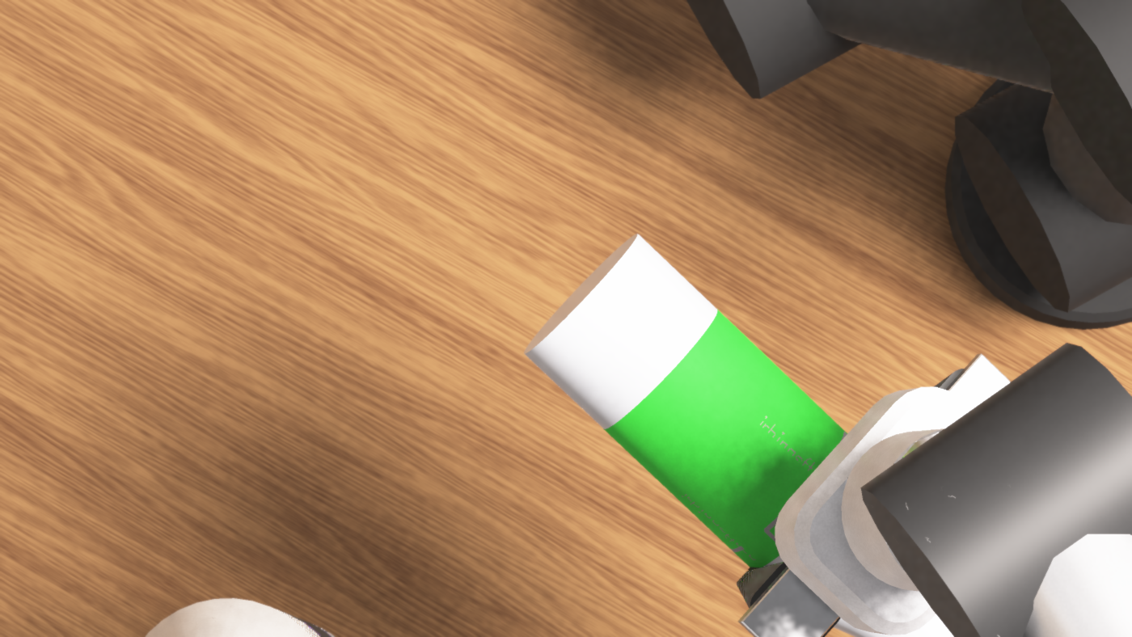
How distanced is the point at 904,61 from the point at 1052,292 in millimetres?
168

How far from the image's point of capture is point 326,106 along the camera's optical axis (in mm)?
1590

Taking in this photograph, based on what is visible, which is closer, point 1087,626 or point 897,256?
point 1087,626

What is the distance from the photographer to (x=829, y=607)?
1075 millimetres

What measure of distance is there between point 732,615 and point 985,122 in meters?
0.275

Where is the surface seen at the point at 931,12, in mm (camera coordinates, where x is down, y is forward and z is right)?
(-123, 1311, 147)

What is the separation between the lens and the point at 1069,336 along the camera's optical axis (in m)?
1.574

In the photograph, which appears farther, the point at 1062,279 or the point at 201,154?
the point at 201,154

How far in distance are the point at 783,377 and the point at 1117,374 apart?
43.3 cm

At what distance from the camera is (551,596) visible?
1560 mm

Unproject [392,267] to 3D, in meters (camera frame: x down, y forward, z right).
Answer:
(-0.025, 1.580, -0.084)

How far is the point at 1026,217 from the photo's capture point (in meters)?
1.450

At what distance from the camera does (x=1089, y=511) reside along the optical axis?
89.4 centimetres

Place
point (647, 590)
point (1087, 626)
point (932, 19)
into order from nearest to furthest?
point (1087, 626)
point (932, 19)
point (647, 590)

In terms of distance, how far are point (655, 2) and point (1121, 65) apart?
1.470 ft

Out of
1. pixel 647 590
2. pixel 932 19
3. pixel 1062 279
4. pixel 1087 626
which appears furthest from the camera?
pixel 647 590

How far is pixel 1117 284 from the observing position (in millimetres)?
1471

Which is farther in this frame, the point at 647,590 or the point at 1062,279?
the point at 647,590

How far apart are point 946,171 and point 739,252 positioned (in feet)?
0.353

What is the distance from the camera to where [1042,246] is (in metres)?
1.448

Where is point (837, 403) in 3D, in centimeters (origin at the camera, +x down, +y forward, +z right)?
(4.1, 157.1, 13.1)

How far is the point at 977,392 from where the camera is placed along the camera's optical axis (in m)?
1.092

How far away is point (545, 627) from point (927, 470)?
66.6 cm
